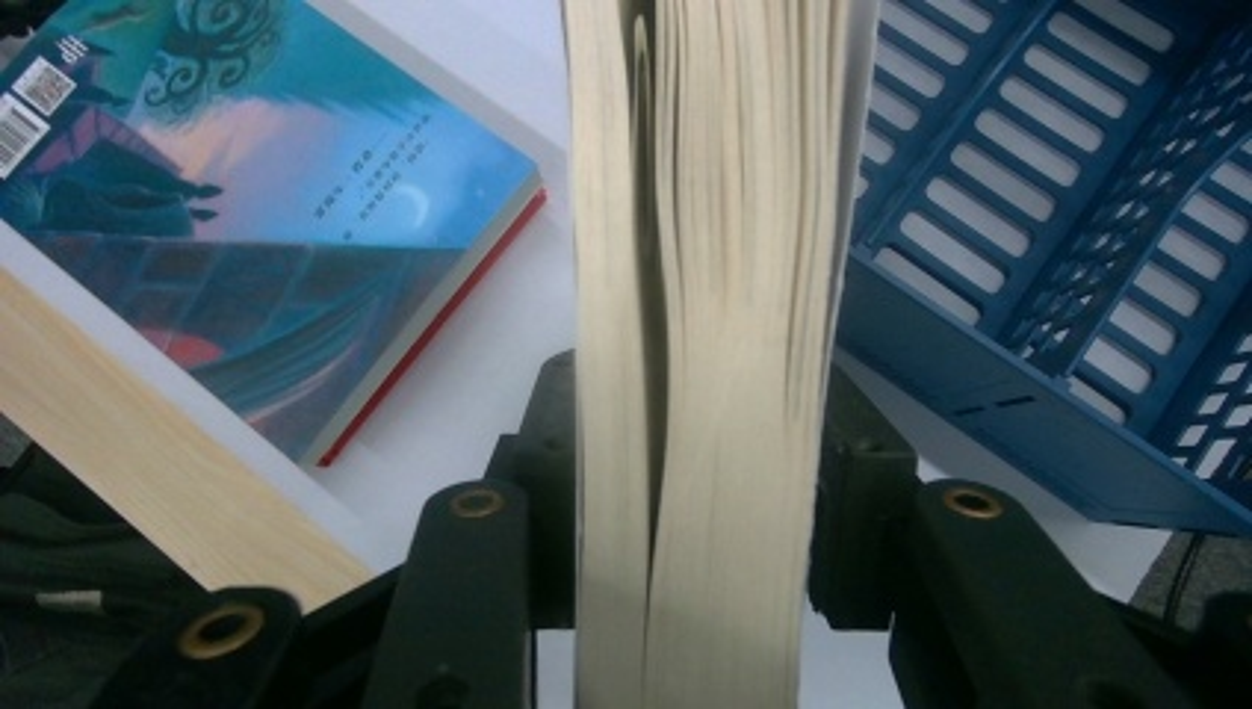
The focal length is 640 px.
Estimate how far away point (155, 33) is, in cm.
30.5
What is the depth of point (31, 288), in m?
0.34
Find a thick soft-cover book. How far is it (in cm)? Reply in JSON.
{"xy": [255, 184], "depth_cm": 29.2}
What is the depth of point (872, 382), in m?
0.31
